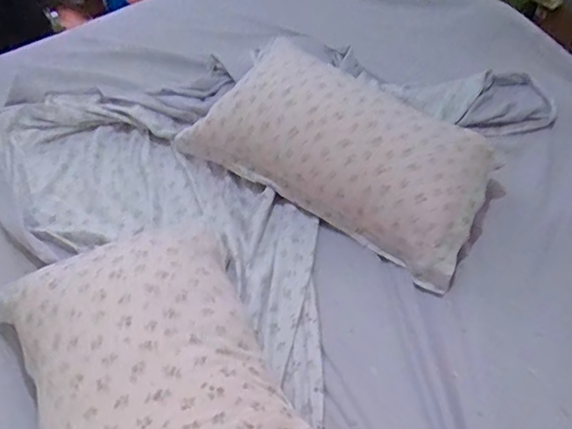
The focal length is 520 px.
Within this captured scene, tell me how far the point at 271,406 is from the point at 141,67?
110.7 centimetres

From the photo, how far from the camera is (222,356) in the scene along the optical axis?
0.77 metres

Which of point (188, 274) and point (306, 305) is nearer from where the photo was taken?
point (188, 274)

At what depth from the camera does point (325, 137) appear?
1.06 m

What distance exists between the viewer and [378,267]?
105.6cm

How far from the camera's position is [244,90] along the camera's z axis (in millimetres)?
1168

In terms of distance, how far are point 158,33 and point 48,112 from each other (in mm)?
472

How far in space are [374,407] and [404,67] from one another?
1.14m

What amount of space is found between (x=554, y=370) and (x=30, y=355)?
860 millimetres

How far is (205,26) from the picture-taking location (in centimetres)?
168.7

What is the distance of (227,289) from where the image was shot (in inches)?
36.34

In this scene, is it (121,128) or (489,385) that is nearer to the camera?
(489,385)

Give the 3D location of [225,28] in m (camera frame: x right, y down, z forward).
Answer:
(-0.193, -0.600, 1.694)

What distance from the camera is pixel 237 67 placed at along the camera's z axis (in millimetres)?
1381

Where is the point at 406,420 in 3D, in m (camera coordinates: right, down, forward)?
(0.183, 0.313, 0.774)

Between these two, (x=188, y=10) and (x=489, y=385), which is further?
(x=188, y=10)

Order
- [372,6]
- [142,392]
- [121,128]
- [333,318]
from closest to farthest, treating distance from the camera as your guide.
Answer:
[142,392] → [333,318] → [121,128] → [372,6]

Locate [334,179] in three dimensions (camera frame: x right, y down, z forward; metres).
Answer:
(0.100, -0.073, 1.065)

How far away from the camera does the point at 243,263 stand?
3.549 ft

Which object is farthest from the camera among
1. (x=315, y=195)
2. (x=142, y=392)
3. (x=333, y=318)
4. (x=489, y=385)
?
(x=315, y=195)

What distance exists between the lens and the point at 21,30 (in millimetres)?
2182

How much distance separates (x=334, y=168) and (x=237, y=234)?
0.850 ft

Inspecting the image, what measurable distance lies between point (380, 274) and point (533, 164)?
0.57 meters
